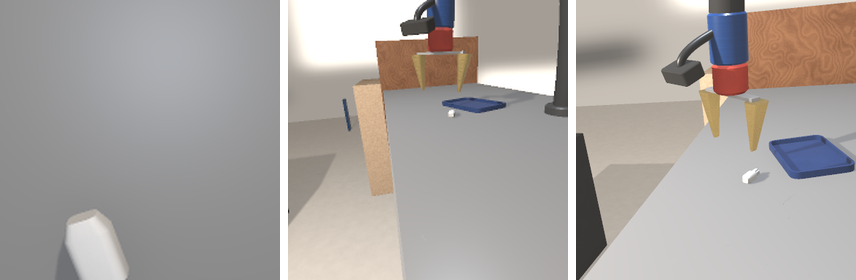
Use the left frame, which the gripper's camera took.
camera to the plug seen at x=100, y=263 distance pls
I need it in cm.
About 19.4 centimetres.
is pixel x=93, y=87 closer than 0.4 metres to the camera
Yes
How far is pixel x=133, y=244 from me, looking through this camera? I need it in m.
0.207 metres from the camera.
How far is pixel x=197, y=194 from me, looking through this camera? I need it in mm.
The camera is 201 millimetres from pixel x=197, y=194.
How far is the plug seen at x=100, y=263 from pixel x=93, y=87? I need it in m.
The distance is about 0.061 metres.
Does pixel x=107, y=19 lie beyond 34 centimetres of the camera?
No
